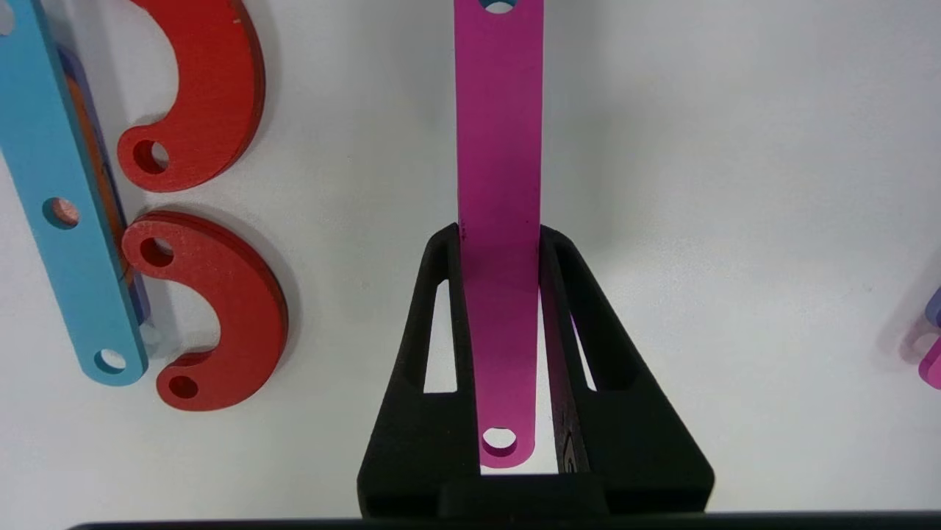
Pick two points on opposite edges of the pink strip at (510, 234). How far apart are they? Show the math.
Actual size ≈ 2.0 cm
Endpoints: (459, 234), (539, 234)
Size in pixels = 539 - 459 = 80 px
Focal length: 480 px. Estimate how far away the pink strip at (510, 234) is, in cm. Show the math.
Distance = focal length * actual size / size in pixels = 480 * 2.0 / 80 = 12.0 cm
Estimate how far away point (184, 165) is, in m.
0.14
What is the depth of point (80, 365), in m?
0.15
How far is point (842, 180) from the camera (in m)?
0.15
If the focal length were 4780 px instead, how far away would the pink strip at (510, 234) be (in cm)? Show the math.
Distance = focal length * actual size / size in pixels = 4780 * 2.0 / 80 = 119.5 cm
